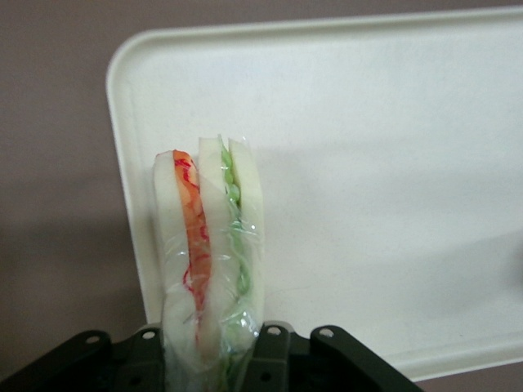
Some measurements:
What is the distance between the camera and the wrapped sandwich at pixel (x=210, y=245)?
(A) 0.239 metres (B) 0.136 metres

B

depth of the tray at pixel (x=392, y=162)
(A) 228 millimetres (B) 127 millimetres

A

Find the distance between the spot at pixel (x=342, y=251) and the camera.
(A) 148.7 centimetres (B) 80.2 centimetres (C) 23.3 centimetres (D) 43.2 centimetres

C

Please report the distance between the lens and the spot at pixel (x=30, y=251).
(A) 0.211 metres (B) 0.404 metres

A

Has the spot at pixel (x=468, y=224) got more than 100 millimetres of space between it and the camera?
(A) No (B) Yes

B

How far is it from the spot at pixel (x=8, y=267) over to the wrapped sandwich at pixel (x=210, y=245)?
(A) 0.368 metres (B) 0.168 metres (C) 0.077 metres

B

